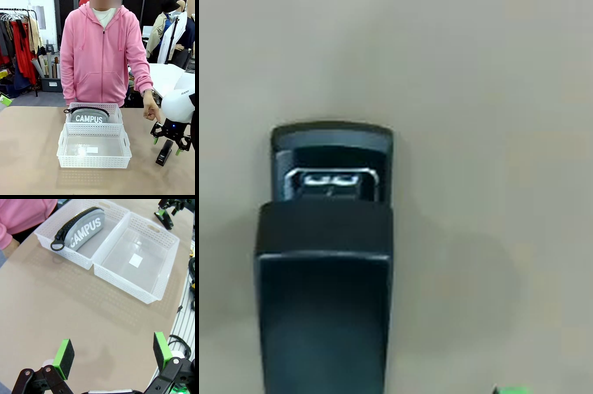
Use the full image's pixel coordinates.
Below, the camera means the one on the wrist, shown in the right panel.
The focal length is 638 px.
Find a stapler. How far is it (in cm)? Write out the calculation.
Position in the image: (327, 356)
Opposite edges: (259, 326), (388, 326)
Size in the image = 388 - 259 = 129 px
Actual size ≈ 2.7 cm
Distance from the camera = focal length · actual size / size in the image = 638 · 2.7 / 129 = 13.4 cm
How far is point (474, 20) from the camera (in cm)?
15.7
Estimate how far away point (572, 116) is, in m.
0.165
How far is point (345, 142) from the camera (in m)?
0.163
